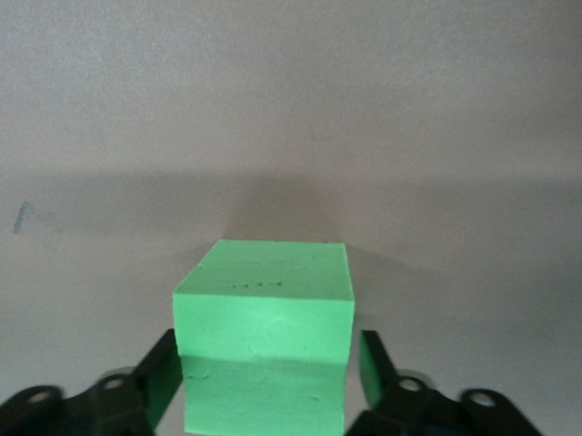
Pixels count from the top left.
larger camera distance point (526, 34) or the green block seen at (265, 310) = point (526, 34)
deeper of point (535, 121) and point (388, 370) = point (535, 121)
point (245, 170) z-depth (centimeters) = 16.4
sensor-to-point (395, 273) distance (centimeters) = 17.1
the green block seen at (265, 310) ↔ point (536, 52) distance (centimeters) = 14.6
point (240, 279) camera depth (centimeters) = 12.8
